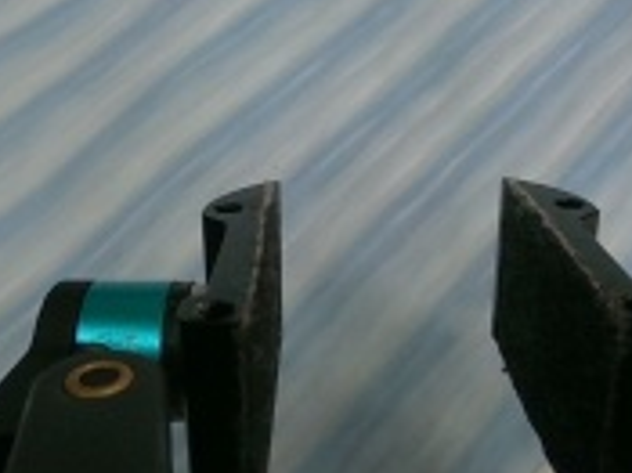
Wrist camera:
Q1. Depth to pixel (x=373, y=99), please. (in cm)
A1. 16.4

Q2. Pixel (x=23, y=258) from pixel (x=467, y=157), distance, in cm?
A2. 8.8

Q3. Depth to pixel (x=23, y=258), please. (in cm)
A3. 14.8

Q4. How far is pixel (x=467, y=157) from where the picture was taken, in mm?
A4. 155

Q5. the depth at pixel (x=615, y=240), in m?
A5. 0.144

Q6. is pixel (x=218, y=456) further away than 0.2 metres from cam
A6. nope

